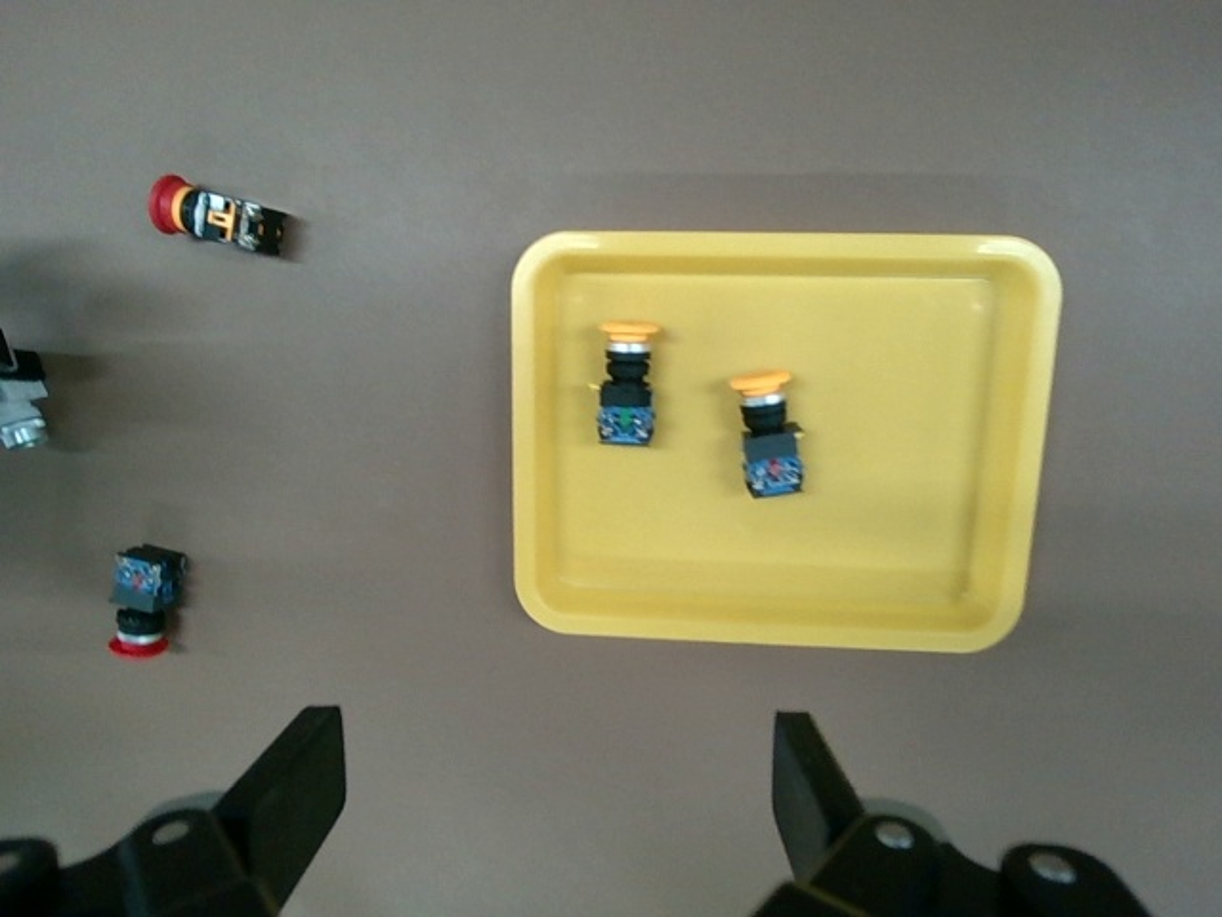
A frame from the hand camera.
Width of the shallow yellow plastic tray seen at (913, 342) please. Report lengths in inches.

13.1 inches

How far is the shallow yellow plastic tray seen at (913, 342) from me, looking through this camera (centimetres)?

47.5 centimetres

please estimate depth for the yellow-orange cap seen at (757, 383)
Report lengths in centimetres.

46.1 centimetres

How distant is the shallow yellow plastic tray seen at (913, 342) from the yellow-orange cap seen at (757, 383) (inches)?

4.3 inches

